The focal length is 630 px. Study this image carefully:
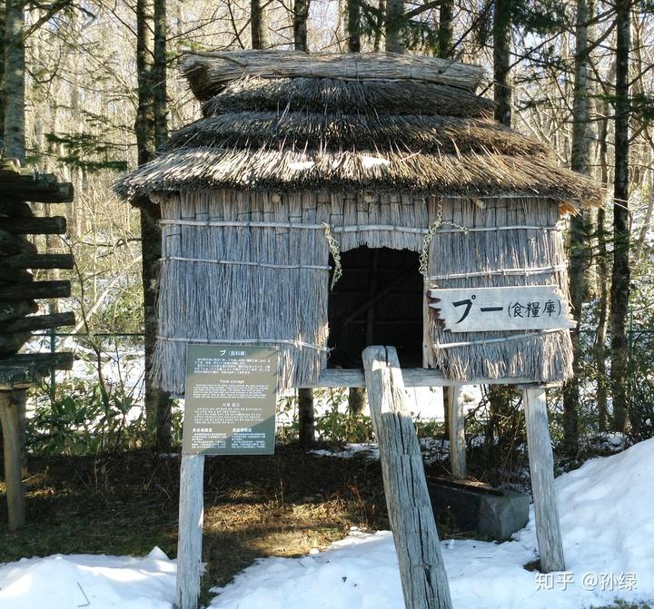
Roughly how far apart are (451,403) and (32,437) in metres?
5.42

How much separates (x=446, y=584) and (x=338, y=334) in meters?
4.01

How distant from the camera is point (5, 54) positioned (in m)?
7.00

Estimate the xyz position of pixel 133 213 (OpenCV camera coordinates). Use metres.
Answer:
(-6.13, -2.88, 19.91)

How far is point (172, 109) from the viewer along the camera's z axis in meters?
9.97

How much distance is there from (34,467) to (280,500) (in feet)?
10.5

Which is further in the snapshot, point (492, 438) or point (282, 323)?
point (492, 438)

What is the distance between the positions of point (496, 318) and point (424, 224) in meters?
0.94

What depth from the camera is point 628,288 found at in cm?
815

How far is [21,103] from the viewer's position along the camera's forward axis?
268 inches

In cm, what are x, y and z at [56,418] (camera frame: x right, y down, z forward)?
(-359, 152, 832)

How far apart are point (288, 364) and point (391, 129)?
2.16 metres

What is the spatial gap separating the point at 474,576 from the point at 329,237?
3.02m

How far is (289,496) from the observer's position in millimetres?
7109

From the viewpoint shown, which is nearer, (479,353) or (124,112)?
(479,353)

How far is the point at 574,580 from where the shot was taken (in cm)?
516

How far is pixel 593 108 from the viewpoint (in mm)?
15906

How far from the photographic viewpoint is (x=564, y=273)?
525cm

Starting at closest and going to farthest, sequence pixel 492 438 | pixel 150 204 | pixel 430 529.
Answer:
pixel 430 529, pixel 150 204, pixel 492 438

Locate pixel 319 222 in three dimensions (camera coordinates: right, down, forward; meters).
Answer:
(-0.06, -0.64, 4.92)

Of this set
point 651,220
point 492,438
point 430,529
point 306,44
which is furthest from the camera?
point 651,220

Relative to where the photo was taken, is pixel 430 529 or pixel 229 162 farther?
pixel 229 162

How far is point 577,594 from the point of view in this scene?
196 inches
